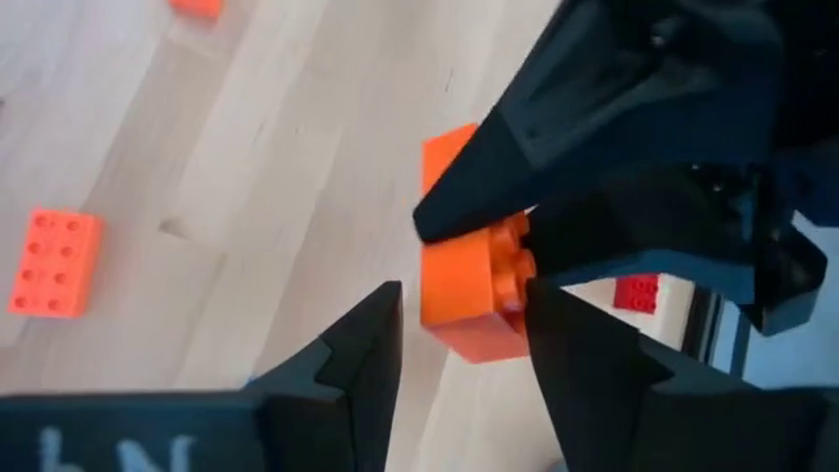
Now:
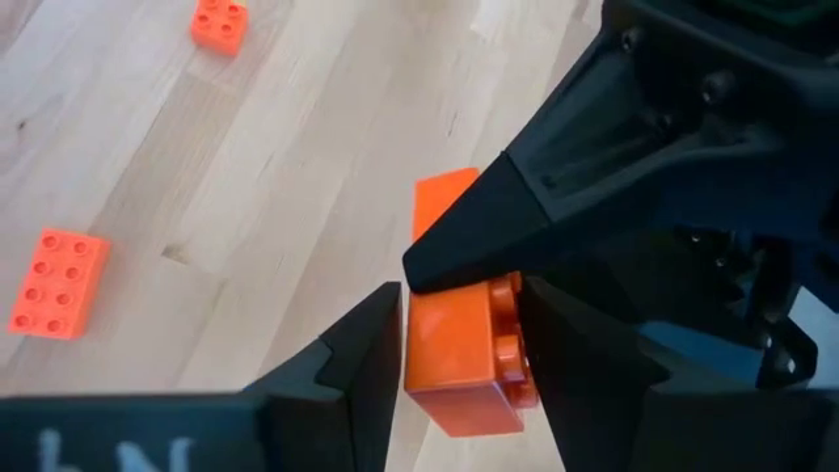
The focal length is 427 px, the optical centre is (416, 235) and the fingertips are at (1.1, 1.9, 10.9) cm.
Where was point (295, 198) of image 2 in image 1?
[290, 166]
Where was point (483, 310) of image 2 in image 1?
[484, 252]
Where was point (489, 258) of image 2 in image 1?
[487, 206]
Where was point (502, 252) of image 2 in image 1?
[498, 200]
